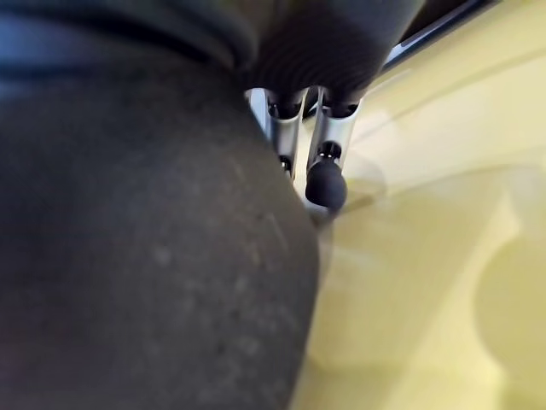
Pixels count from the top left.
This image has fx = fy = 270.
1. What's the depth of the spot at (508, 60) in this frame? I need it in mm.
152
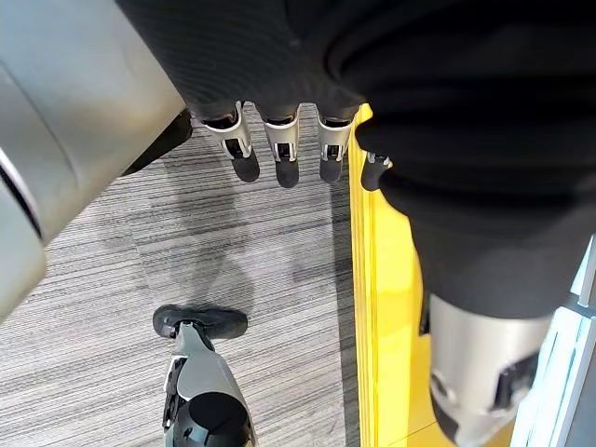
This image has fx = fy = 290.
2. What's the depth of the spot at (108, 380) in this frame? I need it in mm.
598
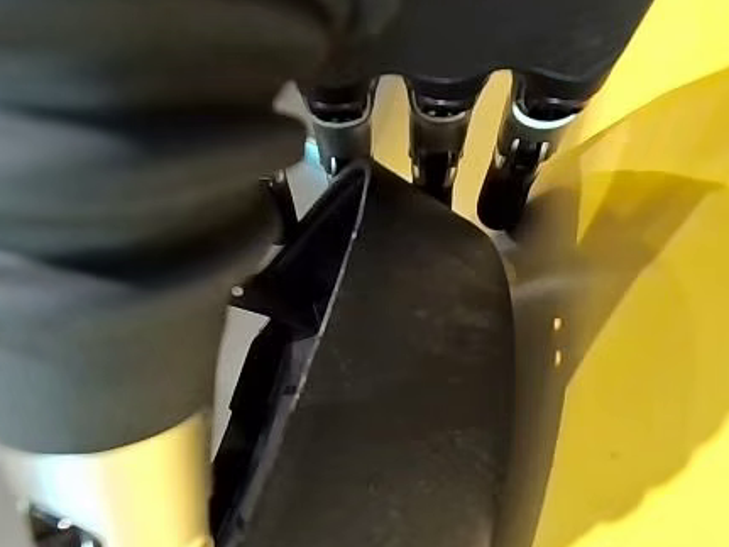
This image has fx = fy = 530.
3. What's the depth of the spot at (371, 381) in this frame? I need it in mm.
102
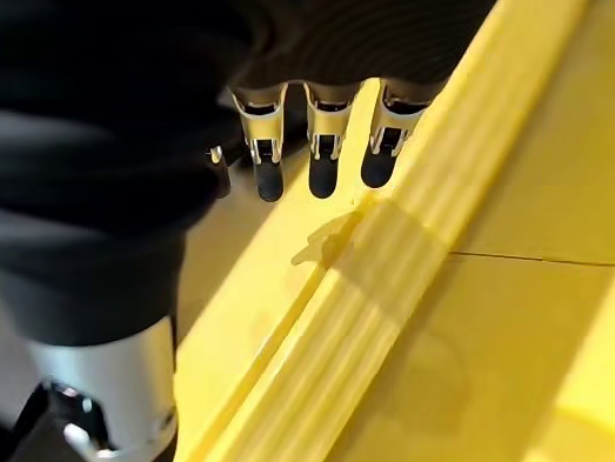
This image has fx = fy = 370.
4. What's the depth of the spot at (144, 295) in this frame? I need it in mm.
72
